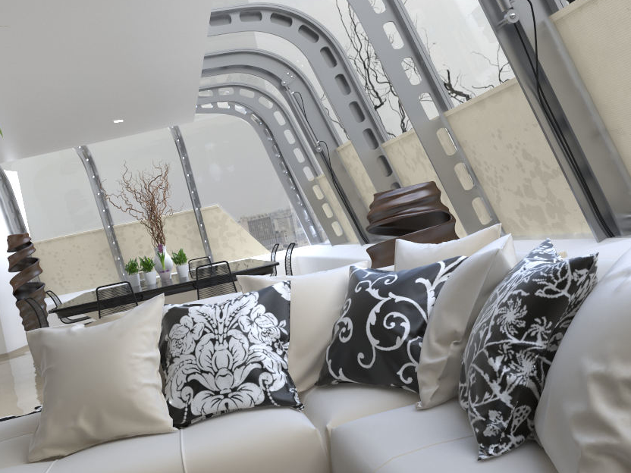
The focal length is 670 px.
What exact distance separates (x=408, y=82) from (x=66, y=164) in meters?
7.76

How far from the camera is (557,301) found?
163 centimetres

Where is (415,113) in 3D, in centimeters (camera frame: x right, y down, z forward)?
(75, -92, 506)

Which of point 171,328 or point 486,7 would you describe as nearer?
point 171,328

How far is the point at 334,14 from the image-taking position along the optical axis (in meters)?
6.03

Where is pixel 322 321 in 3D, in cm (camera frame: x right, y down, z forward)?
(3, 35, 275)

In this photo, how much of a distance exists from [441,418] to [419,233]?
219 centimetres

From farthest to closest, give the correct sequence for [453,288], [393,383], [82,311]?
[82,311] > [393,383] > [453,288]

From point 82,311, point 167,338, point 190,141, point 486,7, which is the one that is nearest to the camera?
point 167,338

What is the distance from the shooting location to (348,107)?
21.5 feet

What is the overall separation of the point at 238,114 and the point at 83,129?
2615mm

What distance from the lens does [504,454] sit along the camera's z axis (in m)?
1.64

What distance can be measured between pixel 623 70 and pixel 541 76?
1.50 feet

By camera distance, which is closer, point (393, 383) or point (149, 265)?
point (393, 383)

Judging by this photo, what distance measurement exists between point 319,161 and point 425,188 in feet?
13.0

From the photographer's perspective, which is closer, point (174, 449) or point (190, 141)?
point (174, 449)

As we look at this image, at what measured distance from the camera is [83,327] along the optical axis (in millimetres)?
2662

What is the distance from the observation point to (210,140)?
1107 centimetres

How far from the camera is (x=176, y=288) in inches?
283

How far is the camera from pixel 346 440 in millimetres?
2065

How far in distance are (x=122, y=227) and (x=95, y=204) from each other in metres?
0.60

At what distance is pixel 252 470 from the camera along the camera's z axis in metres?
2.18

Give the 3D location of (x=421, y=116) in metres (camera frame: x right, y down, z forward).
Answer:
(0.79, -0.90, 5.07)
